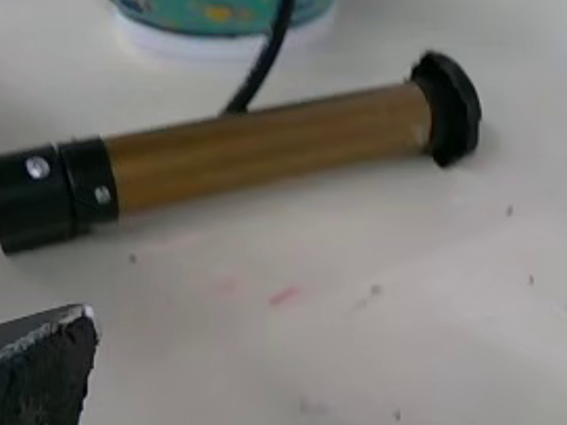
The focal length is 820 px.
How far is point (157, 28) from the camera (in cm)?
39.9
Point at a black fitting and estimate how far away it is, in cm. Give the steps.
Position in the image: (451, 94)
Opposite edges: (438, 55), (459, 159)
Apparent span = √((459 - 438)² + (159 - 55)²) = 106 px
Actual span ≈ 4.1 cm
Distance from the camera = focal length · actual span / apparent span = 820 · 4.1 / 106 = 31.7 cm
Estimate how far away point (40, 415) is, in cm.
8.3
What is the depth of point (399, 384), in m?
0.236
